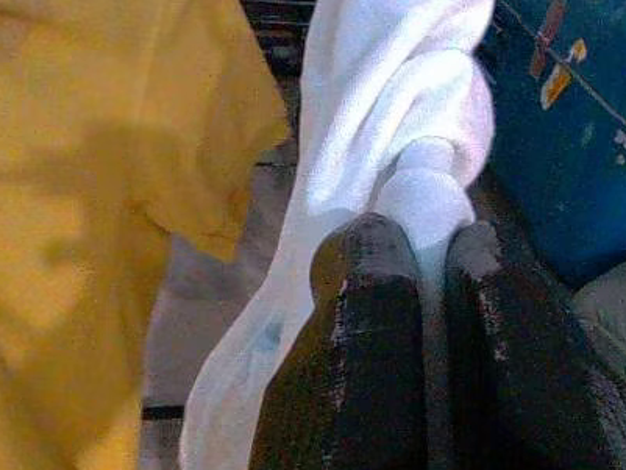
### Please identify which of the surface at x=617, y=10 and the surface at x=60, y=333 is nearest the camera.
The surface at x=60, y=333, I think.

### Estimate the true distance between the surface at x=166, y=19 and the surface at x=359, y=364. No need to be exact.
Straight line: 0.27 meters.

### between the surface at x=369, y=46 and the surface at x=166, y=19 which is further from camera
My answer is the surface at x=166, y=19.

### Assess if the surface at x=298, y=370 is at a larger distance from the camera than the surface at x=416, y=17.
No.

### How far is the surface at x=359, y=364 from me, looking through this camera? No need to be exact.
Looks like 0.06 meters.

### What is the true 3D distance from the surface at x=416, y=17 to the surface at x=369, y=46? No need to be exact.
Roughly 0.01 meters in a straight line.

